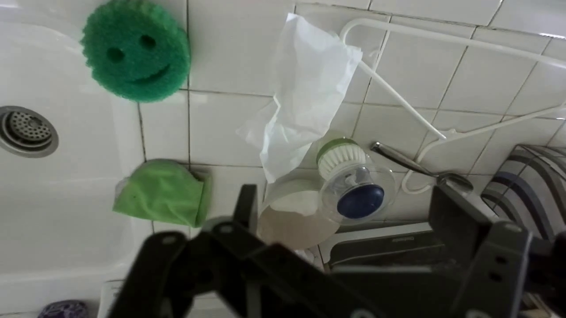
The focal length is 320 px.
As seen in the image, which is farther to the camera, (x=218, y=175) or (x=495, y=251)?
(x=218, y=175)

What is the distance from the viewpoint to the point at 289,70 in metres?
0.381

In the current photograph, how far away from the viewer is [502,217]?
53.1 centimetres

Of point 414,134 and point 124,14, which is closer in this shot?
point 124,14

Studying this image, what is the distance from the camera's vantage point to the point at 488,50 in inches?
16.03

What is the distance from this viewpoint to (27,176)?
0.654 m

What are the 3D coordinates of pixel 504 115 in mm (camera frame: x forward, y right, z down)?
(474, 321, -65)

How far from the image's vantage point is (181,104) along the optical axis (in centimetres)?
39.6

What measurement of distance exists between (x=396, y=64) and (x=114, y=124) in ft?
1.176

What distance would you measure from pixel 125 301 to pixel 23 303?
69.5 cm

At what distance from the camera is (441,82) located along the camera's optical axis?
16.80 inches

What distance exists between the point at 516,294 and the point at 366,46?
1.155ft

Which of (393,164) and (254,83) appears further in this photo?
(393,164)

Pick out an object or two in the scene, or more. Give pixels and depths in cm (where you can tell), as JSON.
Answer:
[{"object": "crumpled white tissue", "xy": [305, 97], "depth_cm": 39.1}, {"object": "white-tiled counter", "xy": [225, 128], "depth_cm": 42.5}, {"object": "navy-blue knob", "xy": [360, 201], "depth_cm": 37.3}, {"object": "shiny metal spoon", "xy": [404, 160], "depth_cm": 49.0}, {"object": "white plastic hanger", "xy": [442, 36]}]

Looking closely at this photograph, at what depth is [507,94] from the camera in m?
0.452

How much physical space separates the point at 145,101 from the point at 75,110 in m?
0.316

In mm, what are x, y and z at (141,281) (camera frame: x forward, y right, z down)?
(89, -39, 33)

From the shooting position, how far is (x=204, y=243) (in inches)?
4.49
